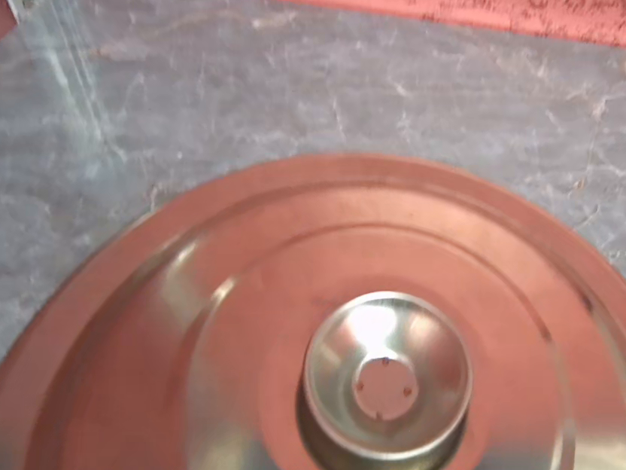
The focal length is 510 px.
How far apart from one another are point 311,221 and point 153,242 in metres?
0.07

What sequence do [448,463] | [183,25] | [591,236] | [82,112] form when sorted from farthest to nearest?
[183,25] → [82,112] → [591,236] → [448,463]

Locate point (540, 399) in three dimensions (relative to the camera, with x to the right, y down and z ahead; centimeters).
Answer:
(8.9, 6.1, 18.7)

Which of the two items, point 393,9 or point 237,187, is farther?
point 393,9

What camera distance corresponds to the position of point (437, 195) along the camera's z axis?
25.4 centimetres

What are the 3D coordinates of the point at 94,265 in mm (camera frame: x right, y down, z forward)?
(-86, 11, 237)

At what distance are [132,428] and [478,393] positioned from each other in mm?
121

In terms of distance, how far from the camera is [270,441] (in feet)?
0.61

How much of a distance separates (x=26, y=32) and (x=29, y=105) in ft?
0.24

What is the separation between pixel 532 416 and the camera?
183mm

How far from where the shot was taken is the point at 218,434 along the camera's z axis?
189 mm

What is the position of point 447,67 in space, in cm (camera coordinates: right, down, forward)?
(9.5, -11.0, 34.0)

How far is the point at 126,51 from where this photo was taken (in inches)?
13.69

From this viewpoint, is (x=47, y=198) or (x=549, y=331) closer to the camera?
(x=549, y=331)

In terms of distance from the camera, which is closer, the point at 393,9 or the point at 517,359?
the point at 517,359

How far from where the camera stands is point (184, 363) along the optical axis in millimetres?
204

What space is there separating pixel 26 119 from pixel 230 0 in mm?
161

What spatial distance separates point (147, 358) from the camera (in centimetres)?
20.6

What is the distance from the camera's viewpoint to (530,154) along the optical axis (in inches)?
11.12

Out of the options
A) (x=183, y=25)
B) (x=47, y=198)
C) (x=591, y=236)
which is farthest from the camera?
(x=183, y=25)

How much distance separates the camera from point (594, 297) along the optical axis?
0.703 feet

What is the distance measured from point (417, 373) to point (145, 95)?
226 mm

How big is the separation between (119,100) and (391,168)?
15.8cm
